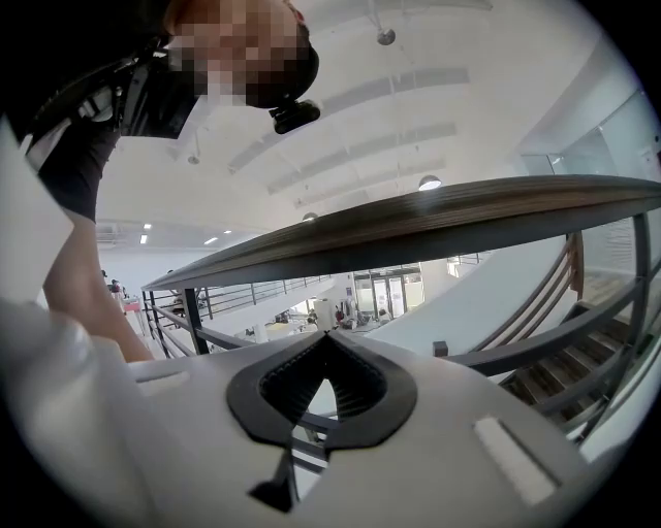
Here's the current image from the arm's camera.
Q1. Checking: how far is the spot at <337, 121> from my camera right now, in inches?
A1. 88.1 in

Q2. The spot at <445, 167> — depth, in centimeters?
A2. 347.9 cm

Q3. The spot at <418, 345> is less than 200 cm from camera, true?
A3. Yep

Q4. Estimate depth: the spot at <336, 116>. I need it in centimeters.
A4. 204.2 cm

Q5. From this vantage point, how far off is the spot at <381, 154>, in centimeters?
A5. 317.3 cm

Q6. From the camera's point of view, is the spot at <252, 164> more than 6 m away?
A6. Nope

